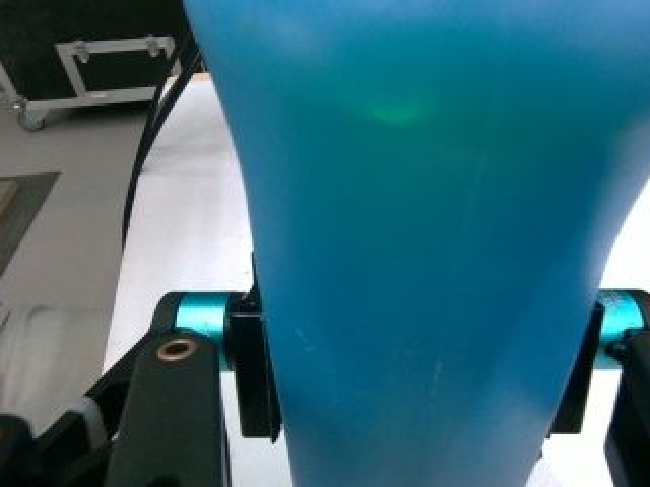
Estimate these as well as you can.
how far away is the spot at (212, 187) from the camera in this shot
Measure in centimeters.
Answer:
Approximately 41.8 cm.
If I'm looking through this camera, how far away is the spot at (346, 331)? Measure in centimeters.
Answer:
That's 5.9 cm.
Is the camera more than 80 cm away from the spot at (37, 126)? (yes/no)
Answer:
yes
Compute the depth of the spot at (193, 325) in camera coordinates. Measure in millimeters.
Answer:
It's about 85 mm away.
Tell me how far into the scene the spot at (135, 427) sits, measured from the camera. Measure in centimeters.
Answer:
It's 5.5 cm away.
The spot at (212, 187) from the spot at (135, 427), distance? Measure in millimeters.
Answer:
Just about 379 mm.
